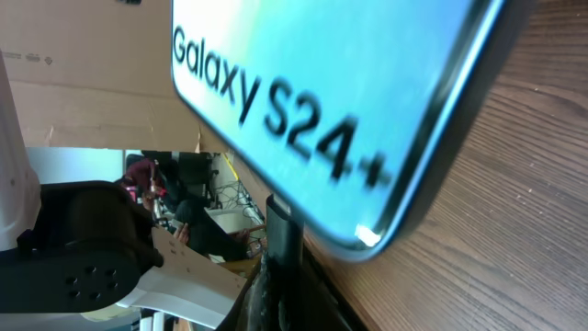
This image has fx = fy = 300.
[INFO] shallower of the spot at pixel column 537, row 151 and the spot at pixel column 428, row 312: the spot at pixel column 537, row 151
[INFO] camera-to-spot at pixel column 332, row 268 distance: 0.50 meters
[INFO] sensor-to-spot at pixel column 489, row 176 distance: 0.29 meters
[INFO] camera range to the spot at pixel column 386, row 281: 0.40 meters
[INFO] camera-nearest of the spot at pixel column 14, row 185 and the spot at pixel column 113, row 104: the spot at pixel column 14, row 185
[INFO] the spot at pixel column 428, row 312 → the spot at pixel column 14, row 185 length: 0.40 meters
